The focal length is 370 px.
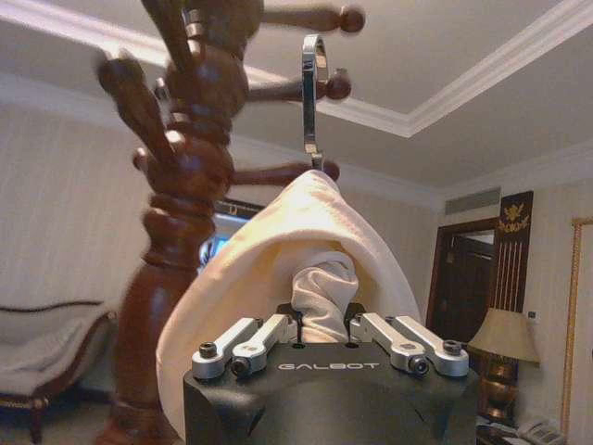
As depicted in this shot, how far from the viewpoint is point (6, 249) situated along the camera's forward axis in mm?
2956

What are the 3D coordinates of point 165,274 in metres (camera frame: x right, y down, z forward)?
(-0.122, 0.044, 0.335)

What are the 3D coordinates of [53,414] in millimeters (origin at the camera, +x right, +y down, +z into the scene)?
(-1795, 1378, 2650)

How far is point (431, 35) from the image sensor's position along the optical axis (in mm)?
1907

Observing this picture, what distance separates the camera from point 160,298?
32.7 centimetres

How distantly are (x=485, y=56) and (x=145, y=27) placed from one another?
2.011m

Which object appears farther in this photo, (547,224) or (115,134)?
(115,134)

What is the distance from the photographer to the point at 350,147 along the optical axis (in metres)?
3.285

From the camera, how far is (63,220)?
3.085 metres

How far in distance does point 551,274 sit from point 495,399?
93.9 centimetres

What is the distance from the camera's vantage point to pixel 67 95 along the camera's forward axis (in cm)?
318.2

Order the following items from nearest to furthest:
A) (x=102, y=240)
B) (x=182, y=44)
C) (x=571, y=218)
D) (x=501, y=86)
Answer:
(x=182, y=44) < (x=501, y=86) < (x=571, y=218) < (x=102, y=240)

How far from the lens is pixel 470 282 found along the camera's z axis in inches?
137.82

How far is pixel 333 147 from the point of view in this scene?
3355 millimetres

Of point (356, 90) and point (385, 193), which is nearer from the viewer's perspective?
point (356, 90)

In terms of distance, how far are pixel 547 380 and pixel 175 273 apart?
2864 mm

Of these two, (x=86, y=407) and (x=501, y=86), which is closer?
(x=501, y=86)

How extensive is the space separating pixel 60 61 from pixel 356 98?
2.158 m

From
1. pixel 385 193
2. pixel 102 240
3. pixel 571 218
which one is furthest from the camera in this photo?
pixel 385 193

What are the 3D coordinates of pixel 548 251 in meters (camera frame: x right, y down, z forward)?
(1.790, 0.177, 2.594)

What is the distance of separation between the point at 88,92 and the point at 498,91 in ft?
10.217

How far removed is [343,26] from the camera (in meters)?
0.398

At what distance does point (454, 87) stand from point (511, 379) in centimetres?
199.3
